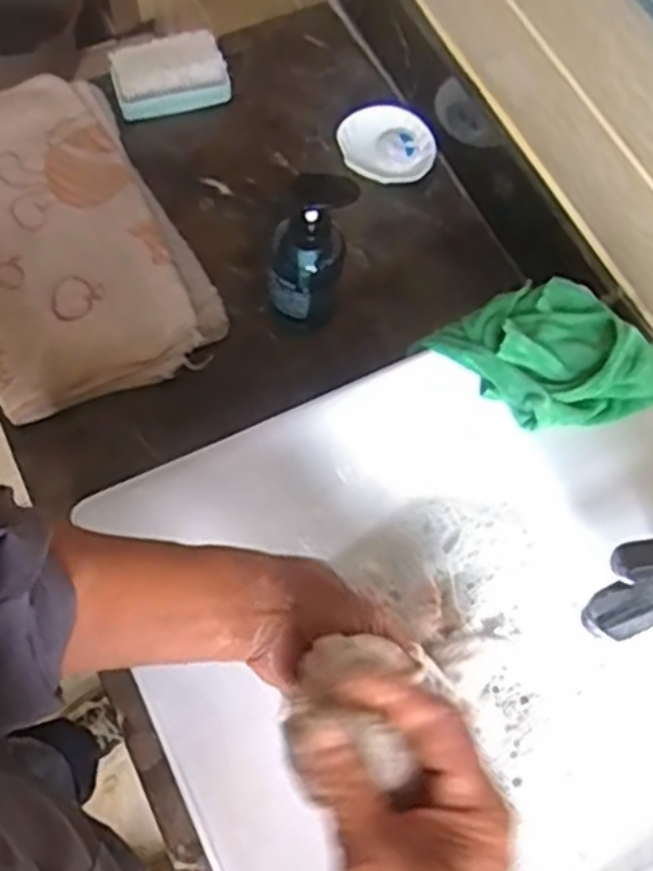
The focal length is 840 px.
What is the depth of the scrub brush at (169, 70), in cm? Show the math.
Edge pixels: (113, 87), (226, 62)
Real span across the line of sight ≈ 13.2 cm
Apparent span = √((226 - 113)² + (87 - 62)²) = 116 px
Depth = focal length × real span / apparent span = 840 × 13.2 / 116 = 95.6 cm
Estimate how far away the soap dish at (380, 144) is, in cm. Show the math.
Edge pixels: (337, 144), (436, 144)
Real span across the line of sight ≈ 11.0 cm
Apparent span = 436 - 337 = 99 px
Depth = focal length × real span / apparent span = 840 × 11.0 / 99 = 93.3 cm
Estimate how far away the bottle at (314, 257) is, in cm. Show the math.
Edge pixels: (326, 173), (292, 321)
Real span across the line of sight ≈ 14.0 cm
Apparent span = √((326 - 292)² + (321 - 173)²) = 152 px
Depth = focal length × real span / apparent span = 840 × 14.0 / 152 = 77.4 cm
